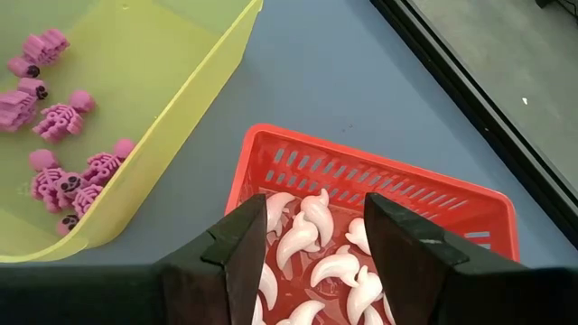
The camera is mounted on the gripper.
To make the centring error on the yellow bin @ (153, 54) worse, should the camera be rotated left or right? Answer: right
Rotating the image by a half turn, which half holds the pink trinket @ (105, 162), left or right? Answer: right
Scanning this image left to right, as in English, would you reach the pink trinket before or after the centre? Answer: before
